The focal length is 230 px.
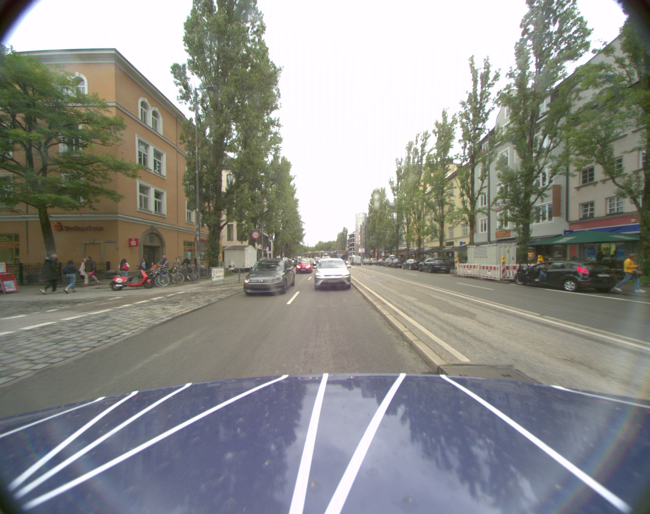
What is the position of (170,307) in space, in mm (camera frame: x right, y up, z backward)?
(-5496, -1679, -8032)

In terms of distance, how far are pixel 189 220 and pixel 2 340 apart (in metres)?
24.0

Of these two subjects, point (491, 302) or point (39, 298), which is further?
point (39, 298)

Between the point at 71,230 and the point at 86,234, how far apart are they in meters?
1.02

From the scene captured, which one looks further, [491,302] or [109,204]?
[109,204]

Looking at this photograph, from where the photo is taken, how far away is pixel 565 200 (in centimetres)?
2149

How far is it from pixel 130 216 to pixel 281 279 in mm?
16525

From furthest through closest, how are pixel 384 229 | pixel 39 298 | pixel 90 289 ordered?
pixel 384 229 > pixel 90 289 > pixel 39 298

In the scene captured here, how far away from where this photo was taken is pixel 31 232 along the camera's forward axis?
17322 mm

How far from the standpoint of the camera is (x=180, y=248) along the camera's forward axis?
24.7m

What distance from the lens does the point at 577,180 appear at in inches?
806

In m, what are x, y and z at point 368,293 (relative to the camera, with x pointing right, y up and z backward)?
(1.83, -1.47, -9.93)

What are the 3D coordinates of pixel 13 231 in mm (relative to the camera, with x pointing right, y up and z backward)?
(-24004, 2128, -17514)

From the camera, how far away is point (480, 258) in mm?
16902

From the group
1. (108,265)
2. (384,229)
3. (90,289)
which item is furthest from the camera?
(384,229)

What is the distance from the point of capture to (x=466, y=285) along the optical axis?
13.9 m

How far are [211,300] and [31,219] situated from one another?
19719 millimetres

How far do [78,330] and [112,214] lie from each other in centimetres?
1633

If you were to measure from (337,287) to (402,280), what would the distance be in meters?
6.45

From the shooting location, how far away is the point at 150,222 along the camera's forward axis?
2001cm

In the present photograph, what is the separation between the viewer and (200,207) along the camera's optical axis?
1792 centimetres

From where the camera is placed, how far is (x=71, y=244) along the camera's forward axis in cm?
1729

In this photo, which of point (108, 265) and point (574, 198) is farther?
point (574, 198)
